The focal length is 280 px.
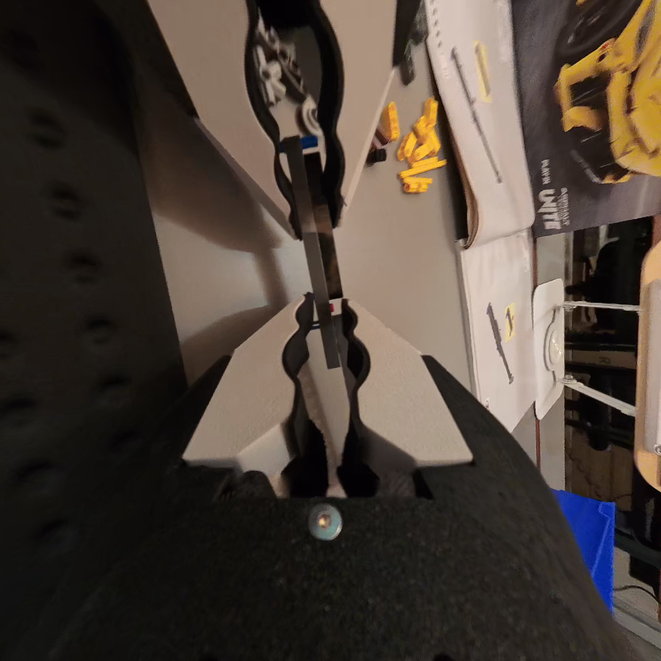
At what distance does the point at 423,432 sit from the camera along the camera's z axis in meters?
0.07

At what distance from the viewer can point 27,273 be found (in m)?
0.09

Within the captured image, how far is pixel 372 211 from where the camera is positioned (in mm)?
208

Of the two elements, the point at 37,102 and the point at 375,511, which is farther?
the point at 37,102

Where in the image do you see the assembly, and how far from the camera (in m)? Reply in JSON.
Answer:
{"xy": [322, 264], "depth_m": 0.143}

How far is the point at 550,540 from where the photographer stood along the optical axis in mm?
50

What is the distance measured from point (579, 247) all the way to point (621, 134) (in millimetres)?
3484

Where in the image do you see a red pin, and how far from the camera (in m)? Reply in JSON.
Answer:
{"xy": [332, 307], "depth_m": 0.150}

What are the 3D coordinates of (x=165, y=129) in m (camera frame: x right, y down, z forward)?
(-0.074, -0.090, 0.125)

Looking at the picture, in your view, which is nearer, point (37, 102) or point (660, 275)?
point (37, 102)

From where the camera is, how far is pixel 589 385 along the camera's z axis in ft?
6.71

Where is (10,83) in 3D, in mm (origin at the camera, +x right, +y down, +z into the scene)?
(-95, -74, 83)

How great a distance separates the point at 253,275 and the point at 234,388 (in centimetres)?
8.6

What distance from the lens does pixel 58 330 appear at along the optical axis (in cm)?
9.2

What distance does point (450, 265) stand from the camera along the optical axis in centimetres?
28.0

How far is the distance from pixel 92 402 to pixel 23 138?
8.6cm

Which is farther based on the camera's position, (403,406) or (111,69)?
(111,69)

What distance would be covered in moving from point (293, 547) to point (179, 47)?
12.5cm

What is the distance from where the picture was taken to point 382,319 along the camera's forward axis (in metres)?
0.22
